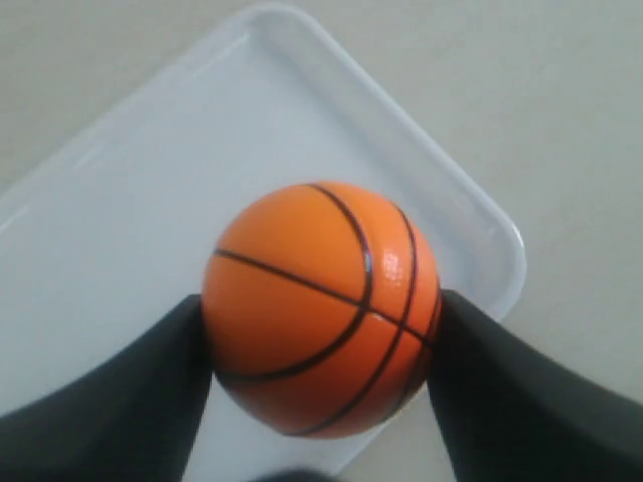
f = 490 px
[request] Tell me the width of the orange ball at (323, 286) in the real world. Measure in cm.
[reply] 5.2 cm.
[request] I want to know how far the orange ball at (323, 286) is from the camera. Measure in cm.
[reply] 9.9 cm.
